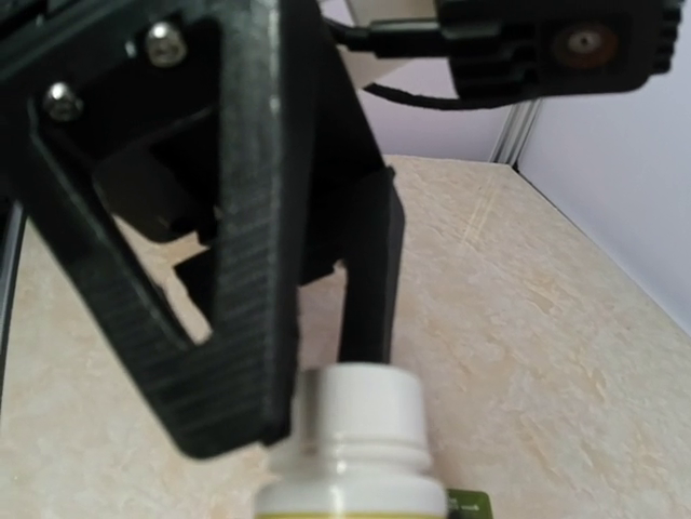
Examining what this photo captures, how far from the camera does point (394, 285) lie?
13.9cm

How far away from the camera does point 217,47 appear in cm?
8.4

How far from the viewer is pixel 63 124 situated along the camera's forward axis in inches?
3.47

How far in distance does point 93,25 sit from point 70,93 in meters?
0.012

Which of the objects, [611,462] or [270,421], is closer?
[270,421]

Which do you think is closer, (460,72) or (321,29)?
(321,29)

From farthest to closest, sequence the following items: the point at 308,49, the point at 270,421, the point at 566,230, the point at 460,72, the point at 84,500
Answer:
the point at 566,230, the point at 84,500, the point at 460,72, the point at 308,49, the point at 270,421

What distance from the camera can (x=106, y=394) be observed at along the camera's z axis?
35.4 centimetres

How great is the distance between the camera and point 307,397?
0.088 m

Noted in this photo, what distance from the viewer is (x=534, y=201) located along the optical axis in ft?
2.638

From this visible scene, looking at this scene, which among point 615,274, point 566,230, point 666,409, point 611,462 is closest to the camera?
point 611,462

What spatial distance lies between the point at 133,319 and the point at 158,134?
3.8 cm

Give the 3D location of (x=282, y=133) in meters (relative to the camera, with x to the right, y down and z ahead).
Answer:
(-0.008, -0.017, 0.075)

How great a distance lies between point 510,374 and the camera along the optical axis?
0.471m

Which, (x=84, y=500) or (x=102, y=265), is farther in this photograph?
(x=84, y=500)

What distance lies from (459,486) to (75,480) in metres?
0.251

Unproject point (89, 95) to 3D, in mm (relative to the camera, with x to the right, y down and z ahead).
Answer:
(-42, -28, 86)

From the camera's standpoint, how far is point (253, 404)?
66 millimetres

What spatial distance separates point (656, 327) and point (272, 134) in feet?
2.160

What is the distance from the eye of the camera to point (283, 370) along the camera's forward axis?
0.225 ft

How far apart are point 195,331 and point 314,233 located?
0.301m

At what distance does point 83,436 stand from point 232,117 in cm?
31.7

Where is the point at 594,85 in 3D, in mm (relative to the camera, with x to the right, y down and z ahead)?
(61, -42, 122)
